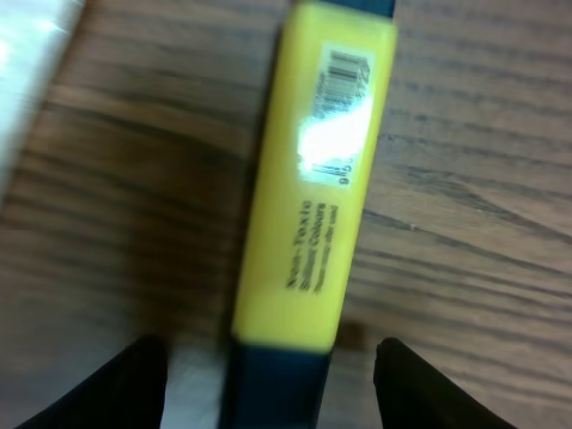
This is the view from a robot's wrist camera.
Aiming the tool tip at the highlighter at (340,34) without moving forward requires 0.014 m right and 0.072 m up.
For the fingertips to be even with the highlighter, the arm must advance 0.015 m.
